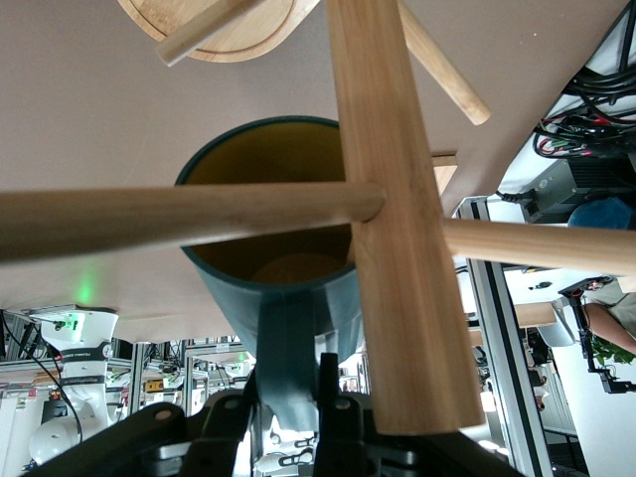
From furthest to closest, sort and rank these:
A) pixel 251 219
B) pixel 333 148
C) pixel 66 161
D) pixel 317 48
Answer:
1. pixel 66 161
2. pixel 317 48
3. pixel 333 148
4. pixel 251 219

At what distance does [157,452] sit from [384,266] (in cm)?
8.0

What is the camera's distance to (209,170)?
14.9cm

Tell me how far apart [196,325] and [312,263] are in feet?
4.585

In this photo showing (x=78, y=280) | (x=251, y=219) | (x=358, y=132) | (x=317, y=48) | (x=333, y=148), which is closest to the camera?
(x=251, y=219)

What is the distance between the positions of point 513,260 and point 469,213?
0.594 metres

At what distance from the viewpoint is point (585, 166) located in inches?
21.77

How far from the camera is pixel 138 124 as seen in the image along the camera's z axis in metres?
0.412

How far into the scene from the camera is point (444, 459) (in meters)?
0.092

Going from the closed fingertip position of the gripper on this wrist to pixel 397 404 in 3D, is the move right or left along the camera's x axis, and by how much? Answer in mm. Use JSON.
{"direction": "right", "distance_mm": 27}

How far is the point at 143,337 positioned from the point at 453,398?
1.788m

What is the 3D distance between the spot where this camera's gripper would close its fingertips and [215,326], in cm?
147.0

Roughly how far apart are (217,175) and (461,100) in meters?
0.118

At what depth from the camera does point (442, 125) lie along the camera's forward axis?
46.0cm

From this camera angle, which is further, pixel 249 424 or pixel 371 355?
pixel 249 424

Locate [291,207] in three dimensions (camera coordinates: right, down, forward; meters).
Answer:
(-0.006, -0.007, 0.077)

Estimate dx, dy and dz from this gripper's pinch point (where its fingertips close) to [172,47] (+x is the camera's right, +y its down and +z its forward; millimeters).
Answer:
(-59, -153, 13)

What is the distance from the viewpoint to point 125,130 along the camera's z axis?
41.9 cm

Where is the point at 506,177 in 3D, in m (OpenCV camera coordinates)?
(0.295, -0.104, 0.611)

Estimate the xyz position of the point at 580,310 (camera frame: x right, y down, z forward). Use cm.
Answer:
(99.3, 25.9, 146.1)

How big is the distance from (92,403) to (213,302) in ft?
1.383

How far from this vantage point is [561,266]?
86mm

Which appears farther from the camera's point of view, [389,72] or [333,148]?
[333,148]

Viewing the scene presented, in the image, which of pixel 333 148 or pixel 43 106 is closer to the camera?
pixel 333 148

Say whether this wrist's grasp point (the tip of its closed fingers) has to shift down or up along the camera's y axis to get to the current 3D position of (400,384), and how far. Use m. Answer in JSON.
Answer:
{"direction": "up", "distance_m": 0.032}

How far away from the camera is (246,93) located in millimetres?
384

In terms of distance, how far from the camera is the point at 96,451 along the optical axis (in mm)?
94
